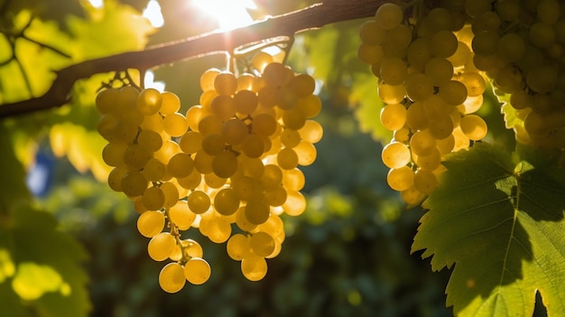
Operator: depth of the bunch of grapes at pixel (214, 163)
(in cm) Leave out the unit.
Robot: 56.8
Operator: Along the viewing direction, how far away is the spot at (87, 69) (cm)? Leave out the unit.
Robot: 63.4
Operator: Estimate the real-world distance between the bunch of grapes at pixel (214, 163) and the spot at (87, 69). (in cm) Leave out the unit.
Robot: 12.7
